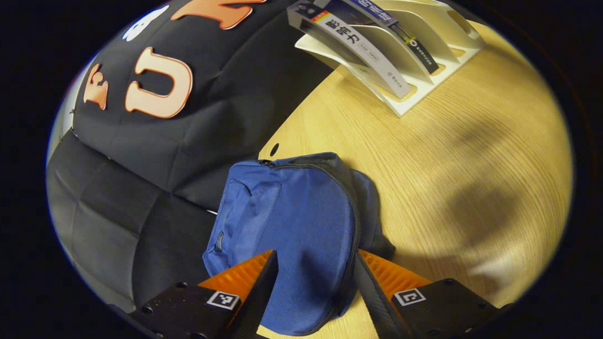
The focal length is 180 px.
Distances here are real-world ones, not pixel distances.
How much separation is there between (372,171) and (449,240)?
0.524ft

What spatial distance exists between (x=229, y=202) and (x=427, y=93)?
489 mm

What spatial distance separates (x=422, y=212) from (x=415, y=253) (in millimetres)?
55

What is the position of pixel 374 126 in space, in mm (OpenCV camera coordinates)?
(133, -92, 295)

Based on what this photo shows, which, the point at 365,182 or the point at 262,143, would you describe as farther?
the point at 262,143

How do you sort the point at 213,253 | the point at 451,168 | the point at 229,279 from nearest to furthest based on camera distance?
the point at 229,279 → the point at 451,168 → the point at 213,253

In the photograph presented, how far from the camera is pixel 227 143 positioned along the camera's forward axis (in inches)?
28.62

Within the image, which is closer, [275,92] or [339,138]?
[339,138]

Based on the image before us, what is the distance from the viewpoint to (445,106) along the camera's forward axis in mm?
181

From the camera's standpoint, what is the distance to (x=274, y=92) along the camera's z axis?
59.8cm

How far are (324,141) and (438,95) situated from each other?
28.0 centimetres

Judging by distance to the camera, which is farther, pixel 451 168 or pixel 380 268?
pixel 451 168

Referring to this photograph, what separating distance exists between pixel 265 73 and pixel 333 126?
357 millimetres

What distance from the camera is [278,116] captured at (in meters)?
0.692

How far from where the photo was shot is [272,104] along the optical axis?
0.639 meters

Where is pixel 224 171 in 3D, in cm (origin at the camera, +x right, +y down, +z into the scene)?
(-36.5, 0.5, 77.9)

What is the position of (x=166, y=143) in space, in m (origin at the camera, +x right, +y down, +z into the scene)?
(-0.584, -0.140, 0.592)

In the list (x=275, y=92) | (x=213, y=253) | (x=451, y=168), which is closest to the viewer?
(x=451, y=168)

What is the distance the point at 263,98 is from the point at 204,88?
0.766ft

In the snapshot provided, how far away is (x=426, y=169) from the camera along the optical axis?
0.182 meters

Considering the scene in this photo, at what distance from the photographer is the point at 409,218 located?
0.172 meters

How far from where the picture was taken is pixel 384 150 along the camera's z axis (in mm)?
253

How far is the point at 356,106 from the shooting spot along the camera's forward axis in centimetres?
36.6
